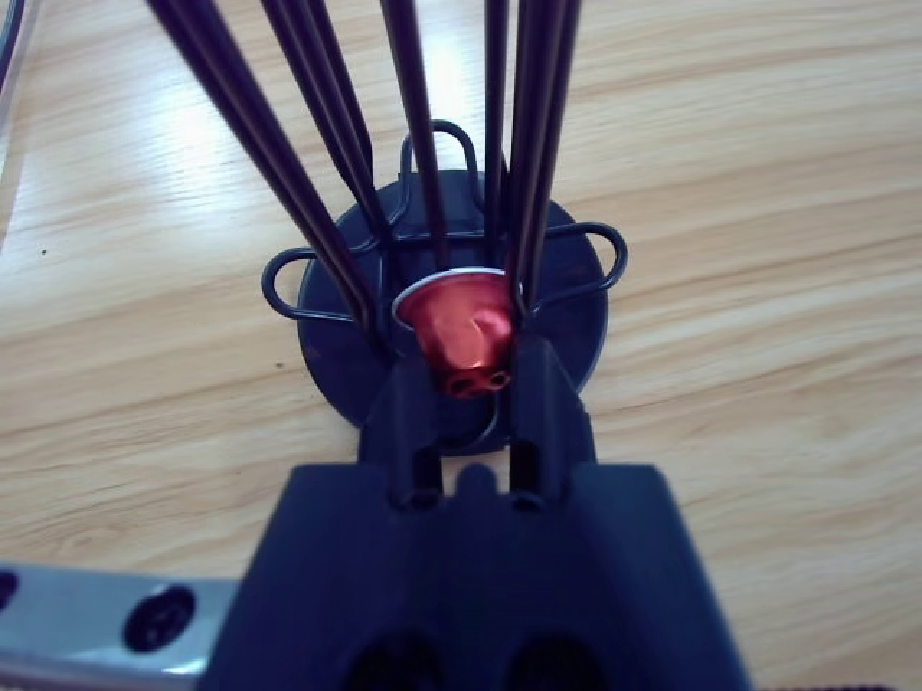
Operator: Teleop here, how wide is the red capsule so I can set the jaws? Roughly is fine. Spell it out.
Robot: Twenty-two millimetres.
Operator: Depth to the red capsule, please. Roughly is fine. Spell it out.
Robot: One hundred three millimetres.
